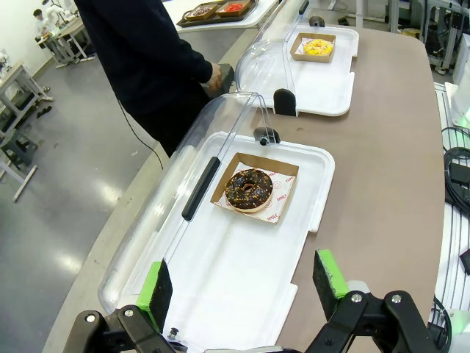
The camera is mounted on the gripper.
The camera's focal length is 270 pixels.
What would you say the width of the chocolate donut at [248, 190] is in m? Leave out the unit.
0.094
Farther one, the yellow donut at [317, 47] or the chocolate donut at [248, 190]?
yellow donut
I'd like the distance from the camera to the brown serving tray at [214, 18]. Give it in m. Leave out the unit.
1.102
